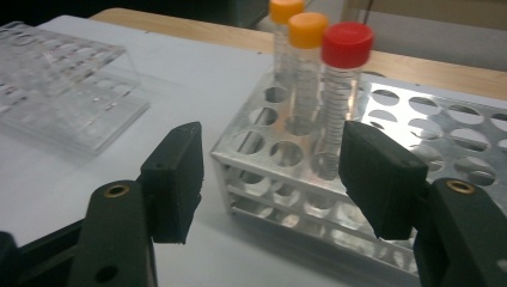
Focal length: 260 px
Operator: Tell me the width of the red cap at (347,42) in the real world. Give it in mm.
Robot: 19 millimetres
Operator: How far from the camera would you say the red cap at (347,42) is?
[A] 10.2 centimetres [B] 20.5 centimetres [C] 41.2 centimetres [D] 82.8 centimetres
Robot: [A] 10.2 centimetres
